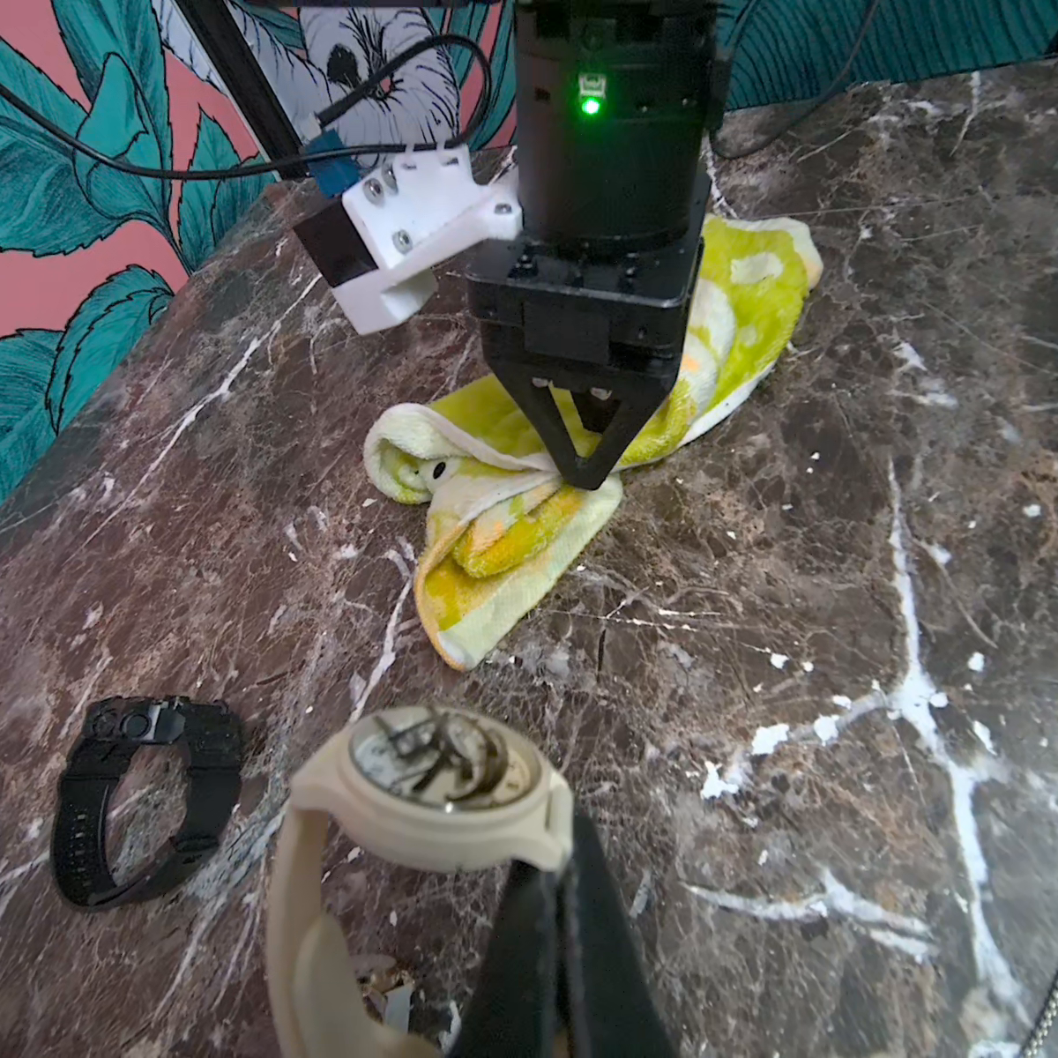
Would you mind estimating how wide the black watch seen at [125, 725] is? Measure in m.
It measures about 0.076 m.
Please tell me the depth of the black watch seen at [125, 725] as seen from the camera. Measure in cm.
It's 23.7 cm away.
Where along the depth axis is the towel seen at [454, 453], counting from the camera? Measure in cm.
Somewhere near 29.3 cm.
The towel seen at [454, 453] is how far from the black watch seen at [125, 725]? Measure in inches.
Estimated: 6.7 in.
